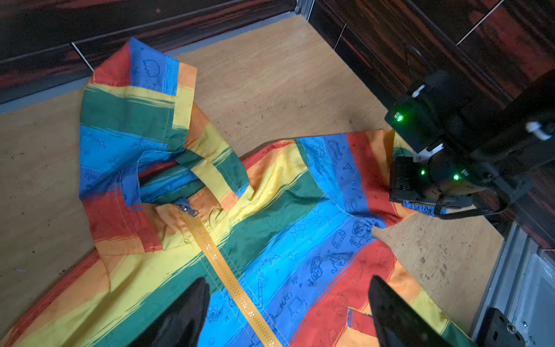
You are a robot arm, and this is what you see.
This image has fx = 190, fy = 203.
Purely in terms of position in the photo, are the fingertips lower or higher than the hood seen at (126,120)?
lower
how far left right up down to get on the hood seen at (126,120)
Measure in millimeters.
left: 232mm and up: 25mm
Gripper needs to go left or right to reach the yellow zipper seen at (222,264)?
left
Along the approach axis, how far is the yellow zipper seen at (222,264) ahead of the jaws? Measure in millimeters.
127mm
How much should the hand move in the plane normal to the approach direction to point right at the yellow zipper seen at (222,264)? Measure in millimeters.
left: 84mm and down: 140mm
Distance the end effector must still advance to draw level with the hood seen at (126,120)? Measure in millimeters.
228mm
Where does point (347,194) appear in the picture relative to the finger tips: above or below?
above
